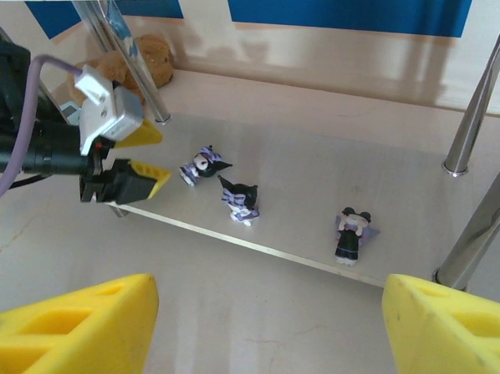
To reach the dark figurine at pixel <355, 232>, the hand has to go right.
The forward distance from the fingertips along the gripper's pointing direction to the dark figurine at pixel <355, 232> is 205 mm.
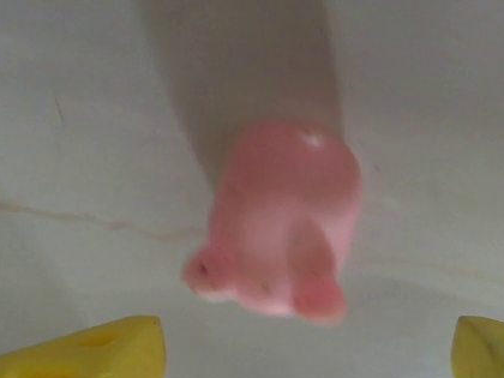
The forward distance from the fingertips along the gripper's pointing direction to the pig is 5 mm.
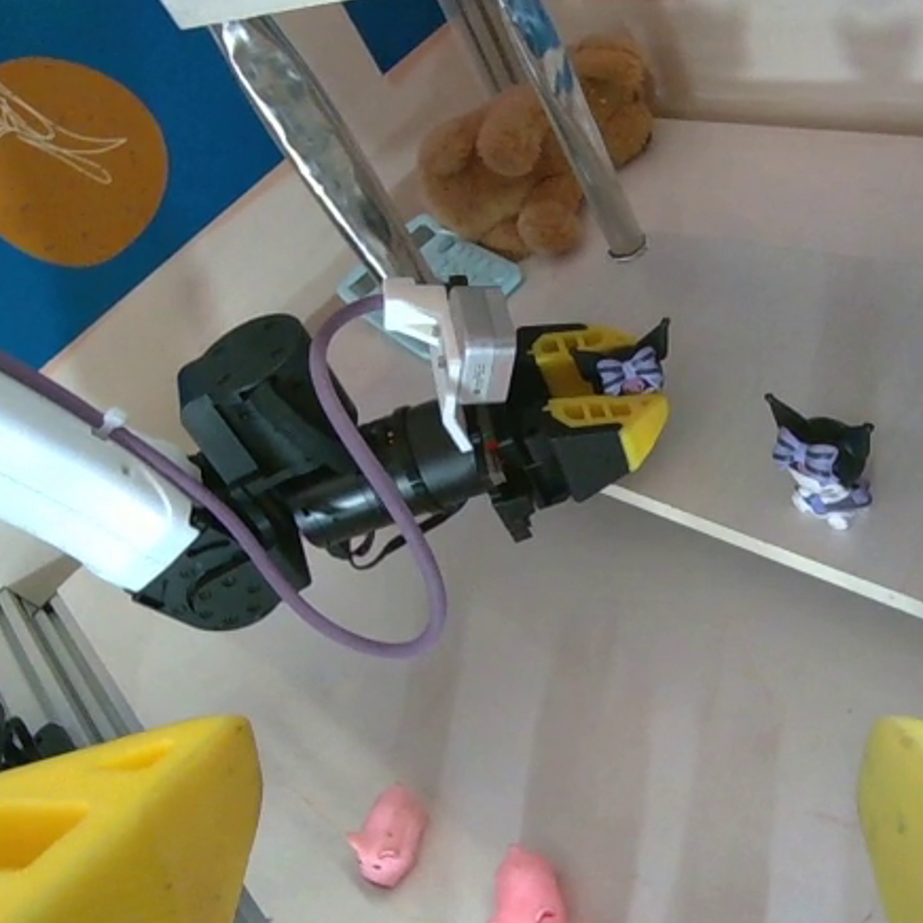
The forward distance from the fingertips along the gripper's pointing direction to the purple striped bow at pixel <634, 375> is 327 mm.
